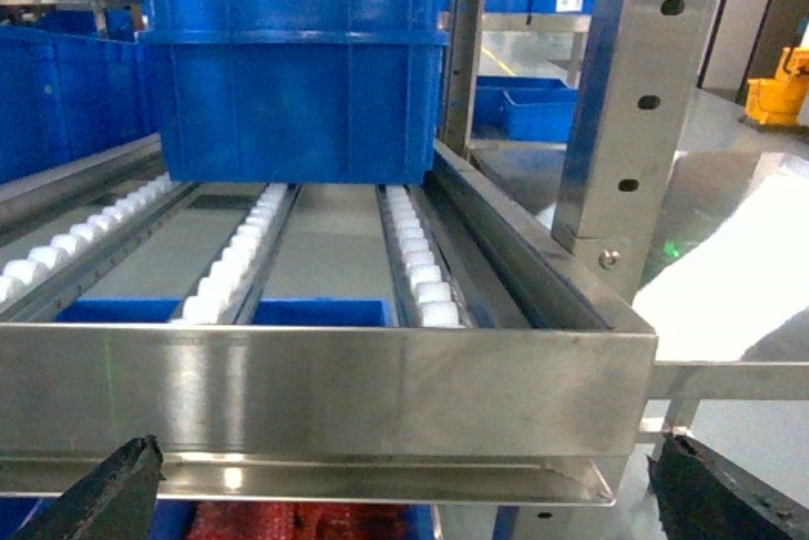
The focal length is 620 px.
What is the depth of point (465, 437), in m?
0.299
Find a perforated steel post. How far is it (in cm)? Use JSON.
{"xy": [636, 88], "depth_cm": 34.3}
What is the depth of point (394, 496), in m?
0.312
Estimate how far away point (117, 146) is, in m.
0.901
